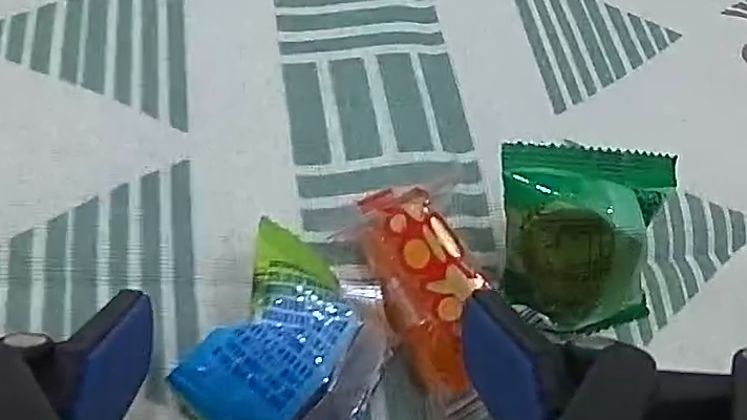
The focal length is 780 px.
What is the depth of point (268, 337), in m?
0.16
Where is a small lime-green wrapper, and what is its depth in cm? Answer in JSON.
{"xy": [285, 252], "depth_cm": 17.7}
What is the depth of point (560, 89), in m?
0.24
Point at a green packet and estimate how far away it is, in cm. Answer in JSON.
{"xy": [576, 242], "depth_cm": 17.9}
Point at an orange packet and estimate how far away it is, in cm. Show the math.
Location: (423, 277)
Edge pixels: (392, 191), (470, 390)
Span in pixels = √((470 - 392)² + (390 - 191)²) = 214 px
True span ≈ 5.2 cm
Depth = focal length × true span / span in pixels = 780 × 5.2 / 214 = 19.0 cm
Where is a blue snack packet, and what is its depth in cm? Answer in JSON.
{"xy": [270, 359], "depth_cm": 15.7}
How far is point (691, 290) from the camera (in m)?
0.21
